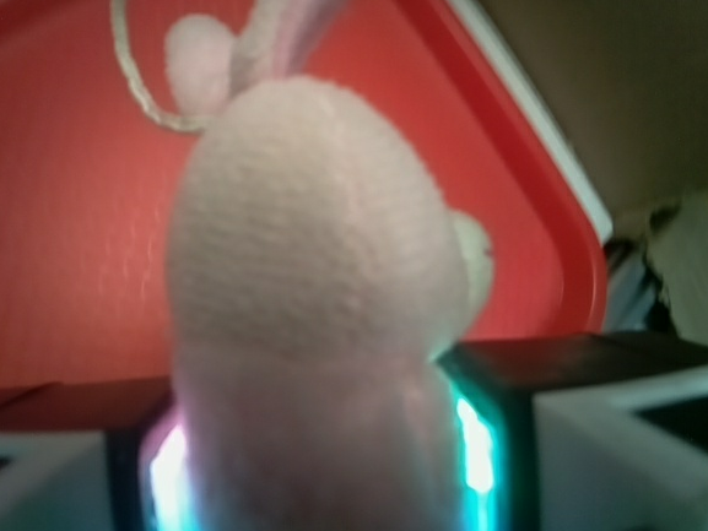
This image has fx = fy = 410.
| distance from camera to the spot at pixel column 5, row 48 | 14.5 cm. |
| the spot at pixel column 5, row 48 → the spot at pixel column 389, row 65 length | 17.7 cm. |
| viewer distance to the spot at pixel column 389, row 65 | 20.9 cm. |
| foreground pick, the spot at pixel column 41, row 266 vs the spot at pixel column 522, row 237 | The spot at pixel column 41, row 266. |
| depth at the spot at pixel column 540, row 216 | 23.4 cm. |
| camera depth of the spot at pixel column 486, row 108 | 21.9 cm. |
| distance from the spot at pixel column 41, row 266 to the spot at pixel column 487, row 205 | 21.5 cm. |
